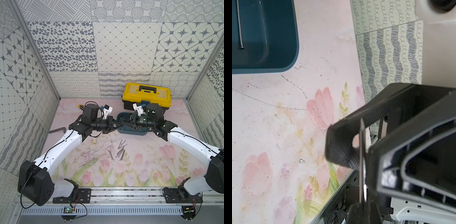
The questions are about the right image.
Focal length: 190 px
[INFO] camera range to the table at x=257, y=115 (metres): 0.345
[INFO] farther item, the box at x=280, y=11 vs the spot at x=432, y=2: box at x=280, y=11
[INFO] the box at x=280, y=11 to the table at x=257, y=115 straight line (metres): 0.171
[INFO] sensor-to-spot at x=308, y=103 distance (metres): 0.454
